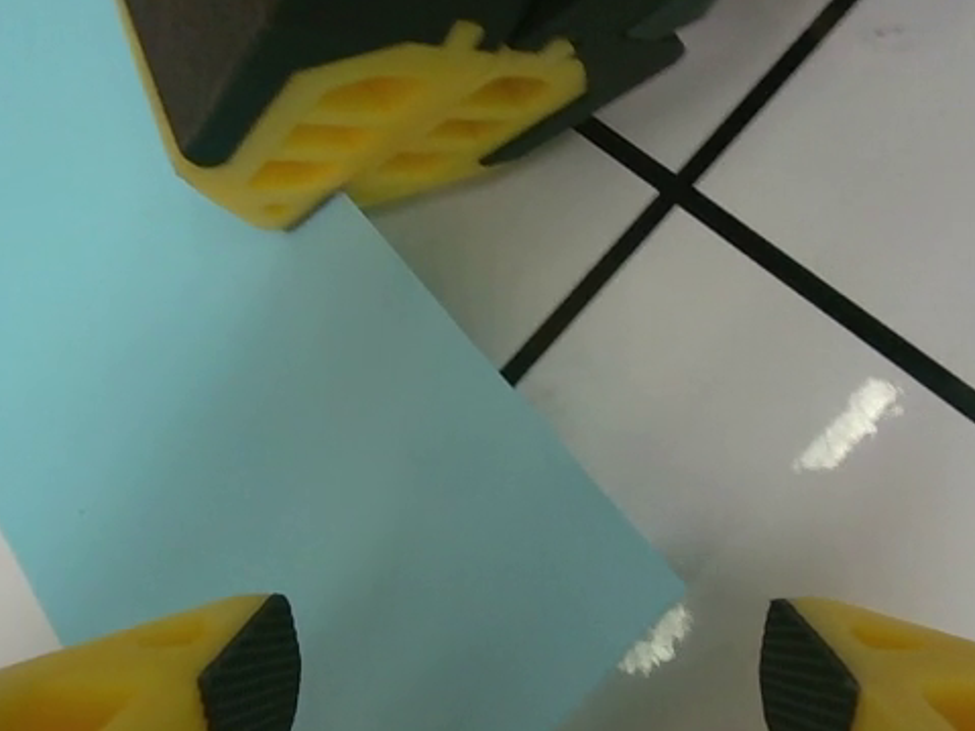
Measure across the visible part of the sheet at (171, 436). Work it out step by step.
Physical size: about 9.0 cm
Opposite edges: (21, 561), (394, 251)
Apparent size = sqrt((394 - 21)^2 + (561 - 251)^2) = 485 px
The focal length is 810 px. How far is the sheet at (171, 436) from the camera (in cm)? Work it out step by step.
Depth = focal length * physical size / apparent size = 810 * 9.0 / 485 = 15.0 cm
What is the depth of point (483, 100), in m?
0.10
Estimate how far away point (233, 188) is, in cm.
10.6
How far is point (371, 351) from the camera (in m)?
0.14
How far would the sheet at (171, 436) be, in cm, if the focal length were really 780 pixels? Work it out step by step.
Depth = focal length * physical size / apparent size = 780 * 9.0 / 485 = 14.5 cm
